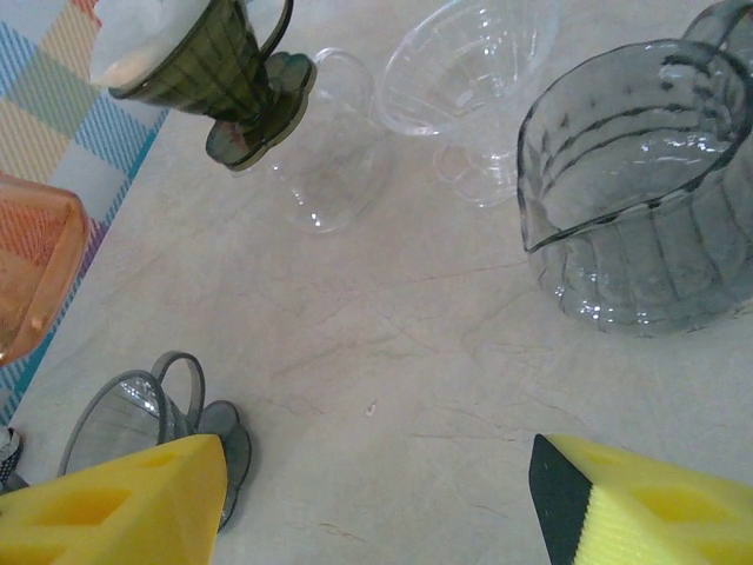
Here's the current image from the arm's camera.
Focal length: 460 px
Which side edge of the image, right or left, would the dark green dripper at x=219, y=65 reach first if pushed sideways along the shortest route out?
left

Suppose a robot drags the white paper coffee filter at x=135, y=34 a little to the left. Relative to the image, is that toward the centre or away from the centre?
away from the centre

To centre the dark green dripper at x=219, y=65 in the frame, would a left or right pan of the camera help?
left

